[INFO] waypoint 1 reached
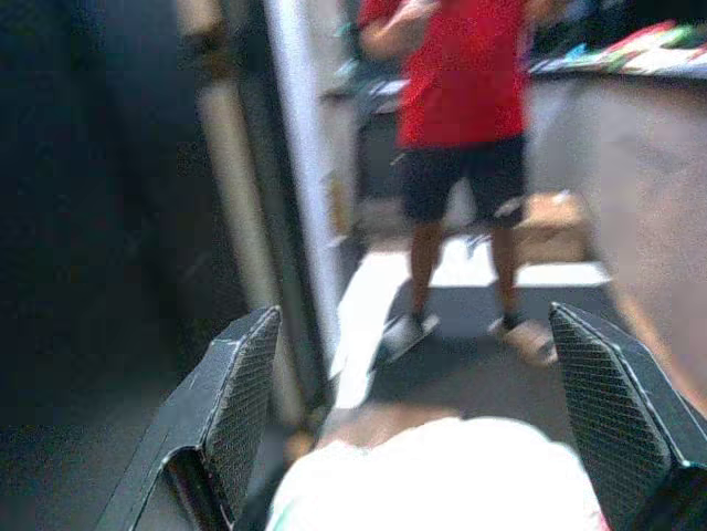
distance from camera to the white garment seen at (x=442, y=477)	342 mm
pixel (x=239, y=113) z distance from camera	839 mm
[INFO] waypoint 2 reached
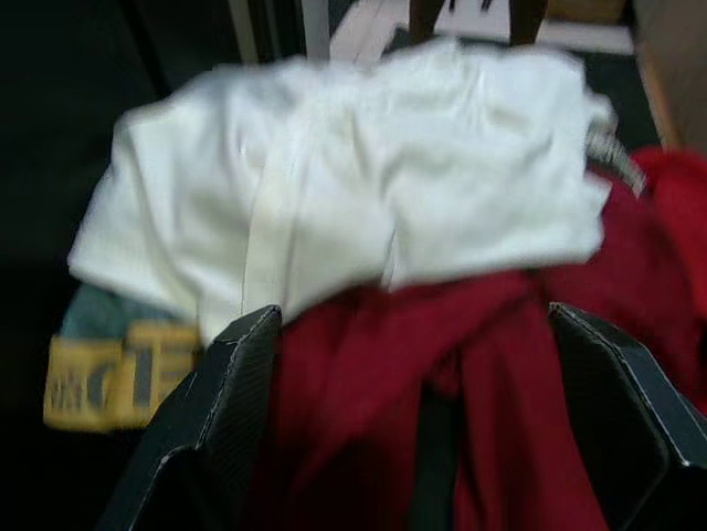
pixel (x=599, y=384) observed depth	85 mm
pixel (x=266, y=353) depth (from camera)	100 mm
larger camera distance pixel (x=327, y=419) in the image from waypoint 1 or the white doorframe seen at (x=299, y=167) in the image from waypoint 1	Pixel (x=327, y=419) in the image from waypoint 1
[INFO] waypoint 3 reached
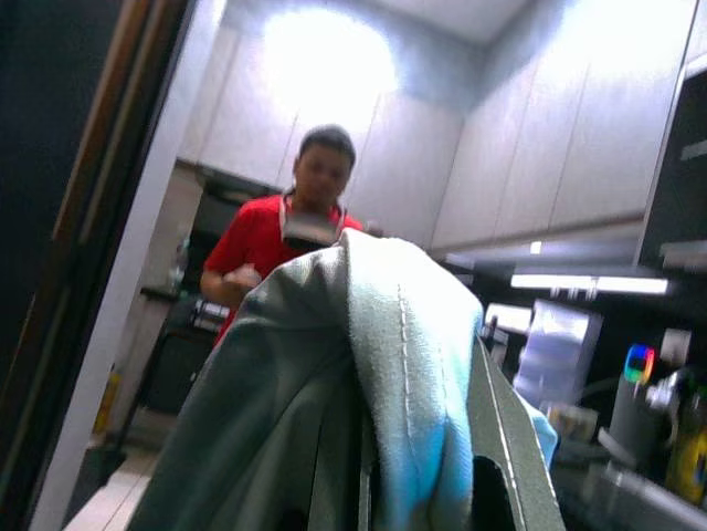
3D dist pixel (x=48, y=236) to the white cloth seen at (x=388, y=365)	953 mm
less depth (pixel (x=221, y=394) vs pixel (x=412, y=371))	Pixel (x=412, y=371)
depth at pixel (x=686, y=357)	1164 mm
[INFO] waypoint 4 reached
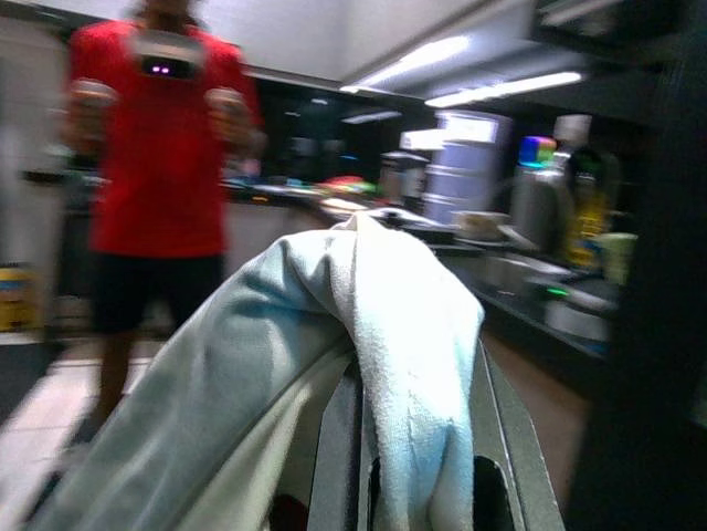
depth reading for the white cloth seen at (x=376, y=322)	78 mm
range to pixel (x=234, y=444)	99 mm
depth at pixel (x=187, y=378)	113 mm
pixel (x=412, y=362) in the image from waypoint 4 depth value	73 mm
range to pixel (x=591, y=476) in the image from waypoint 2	84 mm
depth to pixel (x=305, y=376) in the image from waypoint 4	103 mm
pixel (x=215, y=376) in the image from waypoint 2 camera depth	79 mm
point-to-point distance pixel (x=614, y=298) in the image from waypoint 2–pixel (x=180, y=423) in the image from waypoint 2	146 mm
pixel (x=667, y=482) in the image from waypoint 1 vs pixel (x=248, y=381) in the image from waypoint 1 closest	Pixel (x=667, y=482) in the image from waypoint 1
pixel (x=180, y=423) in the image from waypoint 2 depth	71 mm
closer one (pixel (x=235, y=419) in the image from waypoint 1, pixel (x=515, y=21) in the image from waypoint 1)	Pixel (x=235, y=419) in the image from waypoint 1
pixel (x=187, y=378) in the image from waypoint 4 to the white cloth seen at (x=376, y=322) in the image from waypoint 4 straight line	61 mm
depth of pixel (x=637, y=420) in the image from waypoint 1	73 mm
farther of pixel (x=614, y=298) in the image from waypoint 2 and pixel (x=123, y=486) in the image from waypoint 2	Pixel (x=614, y=298) in the image from waypoint 2
